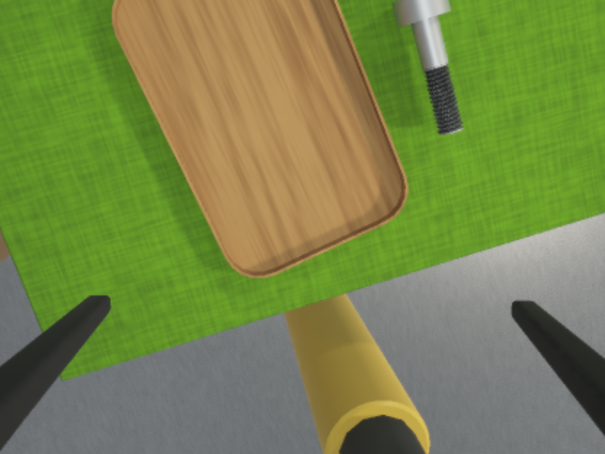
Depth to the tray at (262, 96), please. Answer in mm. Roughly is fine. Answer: Its depth is about 403mm.
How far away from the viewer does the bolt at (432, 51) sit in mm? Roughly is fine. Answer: The camera is 388mm from the bolt at (432, 51).
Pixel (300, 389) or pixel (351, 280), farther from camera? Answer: That would be pixel (300, 389).
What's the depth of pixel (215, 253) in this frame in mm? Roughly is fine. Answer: It's about 431mm away.
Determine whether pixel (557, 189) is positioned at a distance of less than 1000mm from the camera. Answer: yes
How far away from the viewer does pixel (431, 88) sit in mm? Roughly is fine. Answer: Depth: 401mm.
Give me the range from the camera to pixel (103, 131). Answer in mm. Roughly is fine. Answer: Estimated at 396mm.
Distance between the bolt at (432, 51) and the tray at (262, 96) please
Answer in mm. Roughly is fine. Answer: approx 126mm
